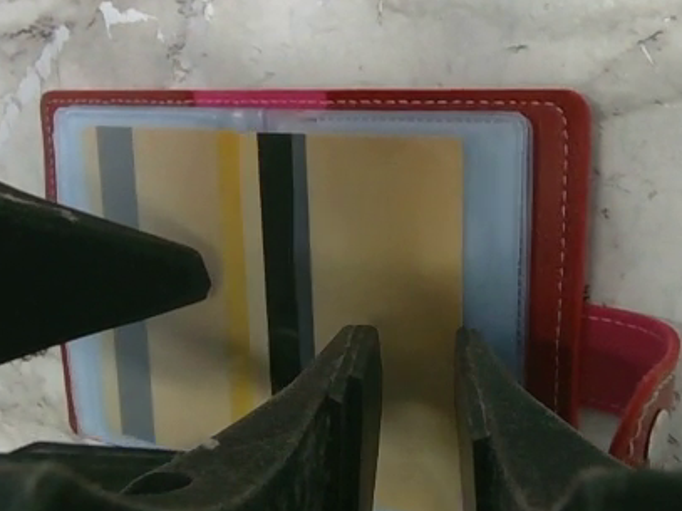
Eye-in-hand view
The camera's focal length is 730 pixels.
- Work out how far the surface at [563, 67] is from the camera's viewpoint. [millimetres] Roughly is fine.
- ~134 mm
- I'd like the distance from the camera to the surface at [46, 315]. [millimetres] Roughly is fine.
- ~165 mm
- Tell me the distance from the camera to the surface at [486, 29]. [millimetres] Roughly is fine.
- ~142 mm
